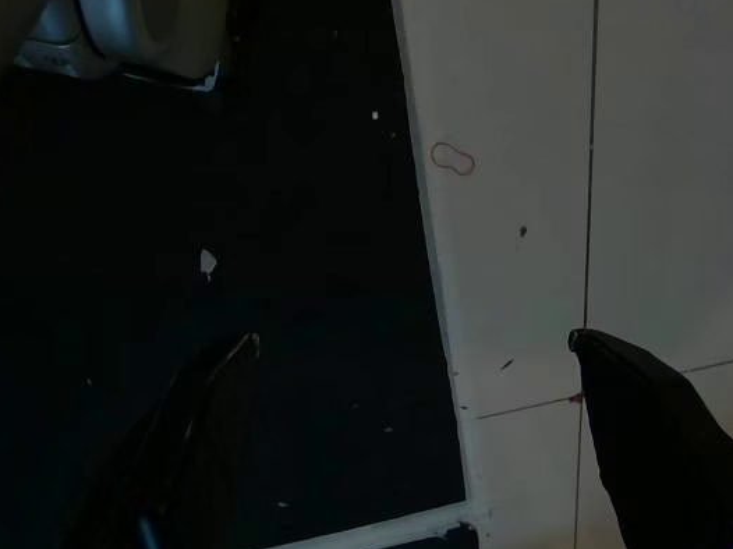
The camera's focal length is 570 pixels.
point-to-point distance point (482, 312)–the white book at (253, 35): Not in the image
